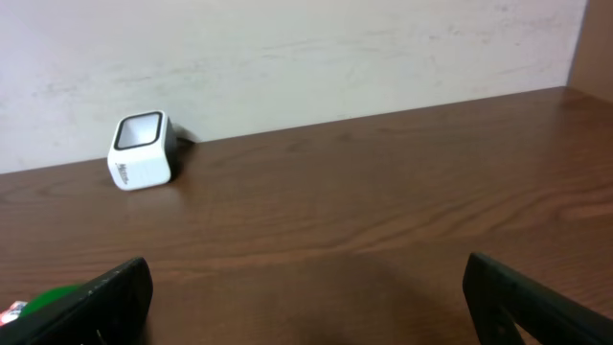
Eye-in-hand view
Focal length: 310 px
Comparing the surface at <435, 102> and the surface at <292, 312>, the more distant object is the surface at <435, 102>.
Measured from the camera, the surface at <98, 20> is 19.5 inches away.
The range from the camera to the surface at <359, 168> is 17.5 inches.
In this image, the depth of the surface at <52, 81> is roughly 21.3 inches.
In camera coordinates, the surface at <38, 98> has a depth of 21.8 inches.
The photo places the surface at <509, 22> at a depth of 20.6 inches.
